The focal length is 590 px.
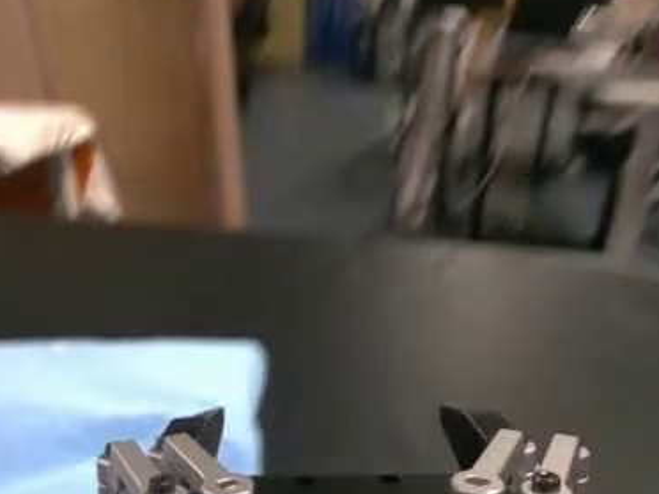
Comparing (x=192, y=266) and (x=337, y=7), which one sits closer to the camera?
(x=192, y=266)

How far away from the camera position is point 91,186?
131.0 cm

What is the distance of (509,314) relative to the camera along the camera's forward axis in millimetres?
483

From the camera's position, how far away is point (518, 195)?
320.5cm

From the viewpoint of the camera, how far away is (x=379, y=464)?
0.333 m

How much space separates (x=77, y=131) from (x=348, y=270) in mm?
899

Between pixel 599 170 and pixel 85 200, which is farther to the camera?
pixel 599 170

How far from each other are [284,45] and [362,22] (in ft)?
2.817

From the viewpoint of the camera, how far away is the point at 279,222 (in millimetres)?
2906

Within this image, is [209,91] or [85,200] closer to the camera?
[85,200]

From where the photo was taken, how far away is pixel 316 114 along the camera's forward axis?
194.52 inches

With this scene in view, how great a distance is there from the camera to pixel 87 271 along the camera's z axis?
545 mm

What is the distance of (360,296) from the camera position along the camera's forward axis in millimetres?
507

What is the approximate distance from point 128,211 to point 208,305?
166.5 centimetres

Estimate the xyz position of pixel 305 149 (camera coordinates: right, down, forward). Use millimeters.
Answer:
(-169, -663, 4052)

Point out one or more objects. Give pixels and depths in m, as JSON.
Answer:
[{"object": "blue fabric", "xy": [2, 452], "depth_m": 0.317}]

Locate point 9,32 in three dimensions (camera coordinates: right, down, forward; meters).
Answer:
(-0.993, -0.663, 1.799)

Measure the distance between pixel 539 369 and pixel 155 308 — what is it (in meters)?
0.307
